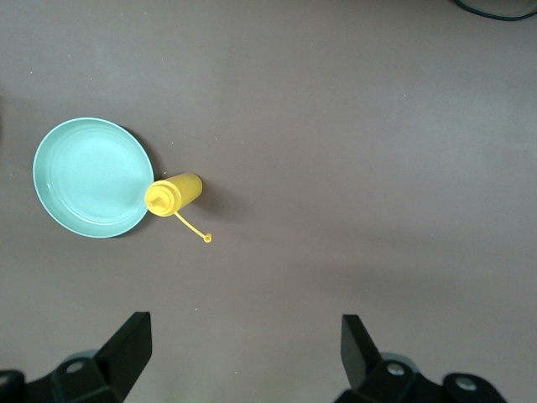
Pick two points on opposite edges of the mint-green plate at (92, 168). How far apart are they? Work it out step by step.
Physical size ≈ 19.6 cm
Edge pixels: (80, 234), (104, 120)
Size in pixels = √((104 − 80)² + (234 − 120)²) = 116 px
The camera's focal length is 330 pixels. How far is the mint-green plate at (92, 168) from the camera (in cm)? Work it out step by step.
Distance = focal length × physical size ÷ size in pixels = 330 × 19.6 ÷ 116 = 55.8 cm
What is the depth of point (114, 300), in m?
0.598
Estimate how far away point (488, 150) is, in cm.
54.1
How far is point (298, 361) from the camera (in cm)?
61.9
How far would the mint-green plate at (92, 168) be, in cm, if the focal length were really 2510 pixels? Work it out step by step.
Distance = focal length × physical size ÷ size in pixels = 2510 × 19.6 ÷ 116 = 424.1 cm
